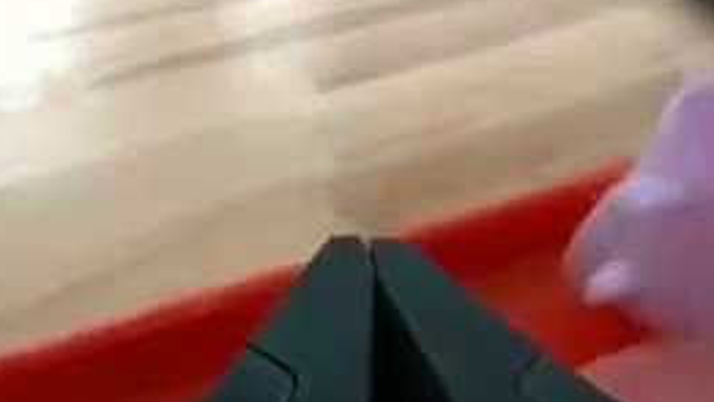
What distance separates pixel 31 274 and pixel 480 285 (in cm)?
18.7

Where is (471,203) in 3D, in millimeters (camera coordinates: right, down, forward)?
(54, 1, 433)

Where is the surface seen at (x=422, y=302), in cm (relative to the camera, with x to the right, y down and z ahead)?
(0.6, 1.0, 8.8)

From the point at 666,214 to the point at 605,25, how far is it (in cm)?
28.3

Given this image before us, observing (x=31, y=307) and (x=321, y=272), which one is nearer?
(x=321, y=272)

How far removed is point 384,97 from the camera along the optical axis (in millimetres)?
476

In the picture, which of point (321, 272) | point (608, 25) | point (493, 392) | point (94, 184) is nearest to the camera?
point (493, 392)

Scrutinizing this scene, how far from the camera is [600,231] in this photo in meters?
0.377

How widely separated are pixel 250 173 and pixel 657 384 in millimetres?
192

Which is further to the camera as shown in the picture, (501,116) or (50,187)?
(501,116)

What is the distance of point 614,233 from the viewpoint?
0.370 meters

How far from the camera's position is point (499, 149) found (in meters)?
0.470

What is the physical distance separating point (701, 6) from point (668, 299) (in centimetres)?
38.0

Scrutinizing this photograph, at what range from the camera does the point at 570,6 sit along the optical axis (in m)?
0.601

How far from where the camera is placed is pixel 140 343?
0.308 metres

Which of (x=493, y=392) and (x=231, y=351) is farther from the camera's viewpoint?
(x=231, y=351)

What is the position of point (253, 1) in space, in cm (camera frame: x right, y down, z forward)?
(-6.1, -11.7, 50.9)

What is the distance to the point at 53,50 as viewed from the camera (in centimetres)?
43.3

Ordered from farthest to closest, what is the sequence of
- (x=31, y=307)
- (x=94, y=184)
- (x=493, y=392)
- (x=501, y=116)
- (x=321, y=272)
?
(x=501, y=116) > (x=94, y=184) > (x=31, y=307) > (x=321, y=272) > (x=493, y=392)

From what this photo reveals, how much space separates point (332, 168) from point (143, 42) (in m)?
0.124

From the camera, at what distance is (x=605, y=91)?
1.764 ft

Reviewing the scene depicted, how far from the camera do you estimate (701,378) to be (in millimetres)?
358

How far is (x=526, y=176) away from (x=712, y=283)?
13.8 cm
